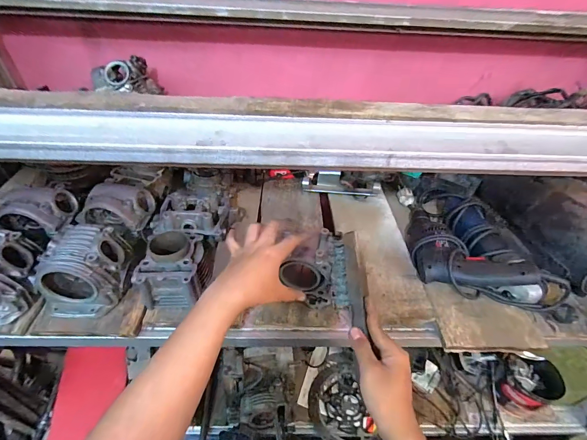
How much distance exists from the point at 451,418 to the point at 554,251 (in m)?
0.631

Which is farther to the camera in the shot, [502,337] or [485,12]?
[485,12]

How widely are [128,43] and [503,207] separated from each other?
975 millimetres

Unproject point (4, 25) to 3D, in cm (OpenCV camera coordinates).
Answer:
(-63.4, -42.6, 70.3)

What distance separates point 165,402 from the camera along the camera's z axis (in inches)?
13.47

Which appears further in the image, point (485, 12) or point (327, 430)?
point (327, 430)

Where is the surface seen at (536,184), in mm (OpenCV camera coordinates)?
(496, -73, 654)

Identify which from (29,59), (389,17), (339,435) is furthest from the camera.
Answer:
(339,435)

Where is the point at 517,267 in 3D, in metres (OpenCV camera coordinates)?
(0.381, 0.081, 0.545)

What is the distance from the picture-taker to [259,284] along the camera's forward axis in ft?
1.425

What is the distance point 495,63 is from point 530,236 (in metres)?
0.463

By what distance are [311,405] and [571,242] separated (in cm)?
79.5

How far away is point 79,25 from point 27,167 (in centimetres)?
35.8

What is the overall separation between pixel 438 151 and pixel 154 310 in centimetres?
50.1

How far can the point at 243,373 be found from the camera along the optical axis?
0.833 meters

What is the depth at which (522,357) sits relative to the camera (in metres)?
0.956

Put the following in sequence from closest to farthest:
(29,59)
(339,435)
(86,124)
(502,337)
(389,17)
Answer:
1. (86,124)
2. (502,337)
3. (389,17)
4. (29,59)
5. (339,435)

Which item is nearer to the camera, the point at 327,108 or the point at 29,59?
the point at 327,108

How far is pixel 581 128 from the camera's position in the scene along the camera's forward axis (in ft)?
0.964

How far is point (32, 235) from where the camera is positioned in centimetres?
63.8

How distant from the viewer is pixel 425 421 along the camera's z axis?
3.130 feet

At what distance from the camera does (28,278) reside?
529 millimetres

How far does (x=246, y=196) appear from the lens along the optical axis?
0.814m
